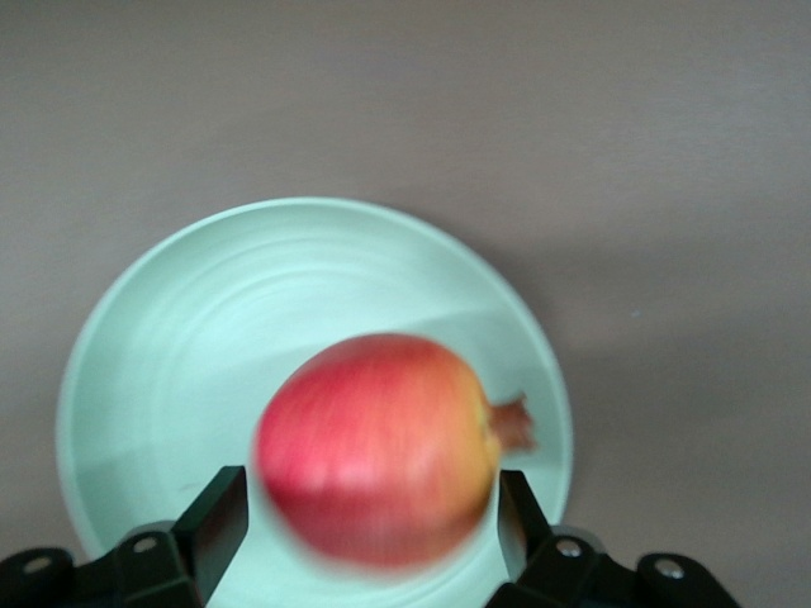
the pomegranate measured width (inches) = 3
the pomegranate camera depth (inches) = 5
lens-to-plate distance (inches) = 9
